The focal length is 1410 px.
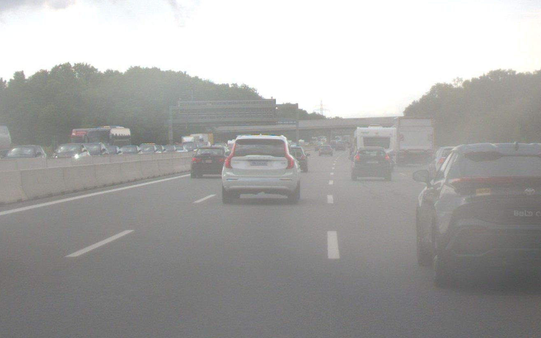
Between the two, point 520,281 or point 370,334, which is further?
point 520,281

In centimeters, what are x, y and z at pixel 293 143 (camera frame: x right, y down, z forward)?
(56, -60, 3394)

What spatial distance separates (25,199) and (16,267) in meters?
19.1

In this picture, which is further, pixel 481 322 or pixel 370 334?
pixel 481 322

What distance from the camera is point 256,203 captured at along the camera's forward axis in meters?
33.9

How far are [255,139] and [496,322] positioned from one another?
21762mm

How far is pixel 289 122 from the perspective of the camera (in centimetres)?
3385

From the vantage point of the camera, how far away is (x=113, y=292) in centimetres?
1505

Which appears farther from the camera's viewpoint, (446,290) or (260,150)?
(260,150)

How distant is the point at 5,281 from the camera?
15.8 metres

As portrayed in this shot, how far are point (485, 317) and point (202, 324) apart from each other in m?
2.60

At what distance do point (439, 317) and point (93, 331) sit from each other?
3.24 metres

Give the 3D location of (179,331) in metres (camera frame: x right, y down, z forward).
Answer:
(-0.75, 1.32, 11.56)

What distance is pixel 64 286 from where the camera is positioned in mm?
15158

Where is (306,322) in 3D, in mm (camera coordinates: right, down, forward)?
(311, 1319, 12173)

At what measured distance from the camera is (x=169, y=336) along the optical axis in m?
11.2

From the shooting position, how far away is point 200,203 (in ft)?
111

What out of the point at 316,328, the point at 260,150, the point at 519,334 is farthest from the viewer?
the point at 260,150

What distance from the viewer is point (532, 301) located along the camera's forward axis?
13.1 metres

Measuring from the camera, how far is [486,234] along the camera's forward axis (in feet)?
42.8

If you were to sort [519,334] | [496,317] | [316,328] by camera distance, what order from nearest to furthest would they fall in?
[519,334]
[316,328]
[496,317]

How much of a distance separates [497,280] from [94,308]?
12.3ft

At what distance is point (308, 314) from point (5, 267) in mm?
6134
